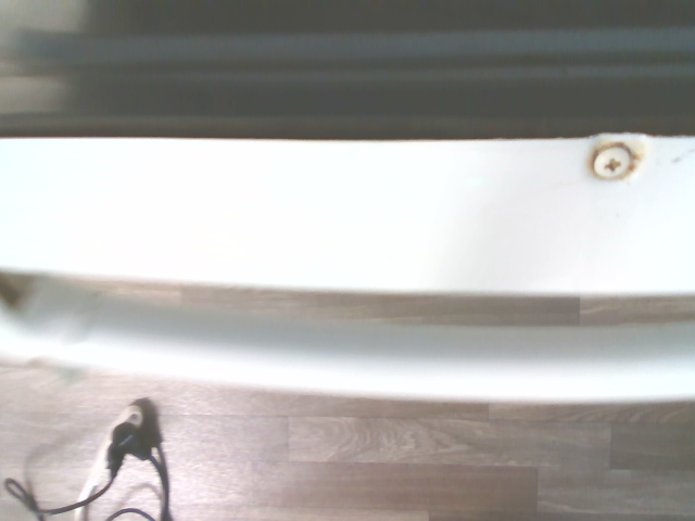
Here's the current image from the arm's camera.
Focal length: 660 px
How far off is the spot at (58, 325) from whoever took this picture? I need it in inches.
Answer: roughly 8.9 inches
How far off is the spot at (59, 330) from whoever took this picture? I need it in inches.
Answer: roughly 8.9 inches
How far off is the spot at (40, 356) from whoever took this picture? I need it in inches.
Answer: roughly 8.8 inches
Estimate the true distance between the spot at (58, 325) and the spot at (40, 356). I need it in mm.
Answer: roughly 12 millimetres
